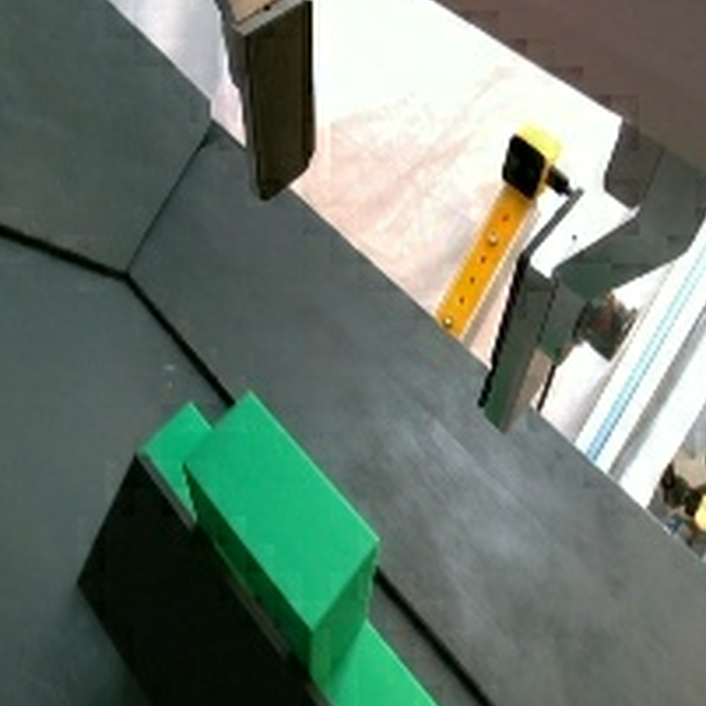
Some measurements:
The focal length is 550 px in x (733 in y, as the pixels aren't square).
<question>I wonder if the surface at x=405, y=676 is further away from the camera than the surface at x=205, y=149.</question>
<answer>no</answer>
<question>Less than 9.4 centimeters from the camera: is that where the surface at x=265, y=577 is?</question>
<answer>no</answer>
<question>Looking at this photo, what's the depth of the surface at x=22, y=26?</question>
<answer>44.3 centimeters</answer>
